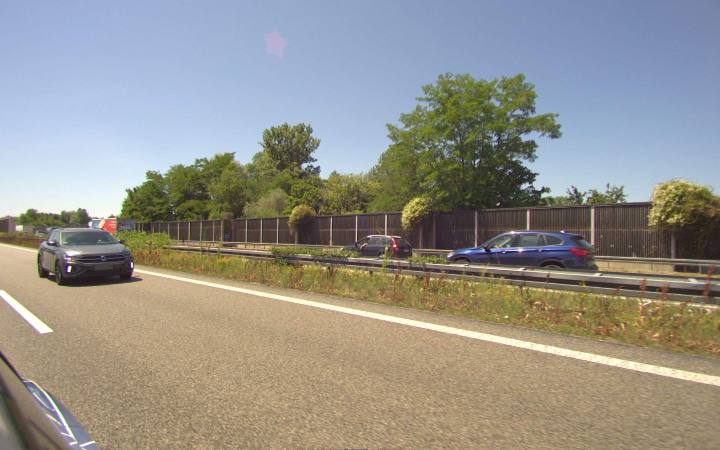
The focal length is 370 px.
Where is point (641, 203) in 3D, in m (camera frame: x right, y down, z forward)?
(16.65, -1.17, 21.71)

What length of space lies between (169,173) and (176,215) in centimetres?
1031

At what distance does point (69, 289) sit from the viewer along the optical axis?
31.1ft

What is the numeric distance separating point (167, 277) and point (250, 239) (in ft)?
127

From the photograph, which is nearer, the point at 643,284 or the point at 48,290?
the point at 643,284

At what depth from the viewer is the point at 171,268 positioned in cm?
1437

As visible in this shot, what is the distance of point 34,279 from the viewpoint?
37.6 ft

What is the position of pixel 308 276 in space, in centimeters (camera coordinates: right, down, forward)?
(-133, 148, 1082)

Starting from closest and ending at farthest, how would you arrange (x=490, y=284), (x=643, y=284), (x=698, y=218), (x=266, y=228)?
(x=643, y=284) < (x=490, y=284) < (x=698, y=218) < (x=266, y=228)

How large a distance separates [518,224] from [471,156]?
6.41m

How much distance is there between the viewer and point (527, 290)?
26.4ft

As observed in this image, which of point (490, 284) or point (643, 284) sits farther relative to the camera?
point (490, 284)

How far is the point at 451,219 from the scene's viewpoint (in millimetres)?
31056

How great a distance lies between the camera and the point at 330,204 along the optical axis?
48837mm

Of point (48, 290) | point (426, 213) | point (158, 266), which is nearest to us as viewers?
point (48, 290)

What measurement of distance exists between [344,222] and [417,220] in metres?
9.84

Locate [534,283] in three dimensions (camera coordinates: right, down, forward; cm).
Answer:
(344, 110, 713)

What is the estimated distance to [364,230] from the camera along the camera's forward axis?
119ft

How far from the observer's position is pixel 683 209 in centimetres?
1989

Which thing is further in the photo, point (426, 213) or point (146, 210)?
point (146, 210)

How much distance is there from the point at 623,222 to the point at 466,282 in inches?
791

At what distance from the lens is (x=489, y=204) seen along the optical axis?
1288 inches

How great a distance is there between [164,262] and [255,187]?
56.0 m
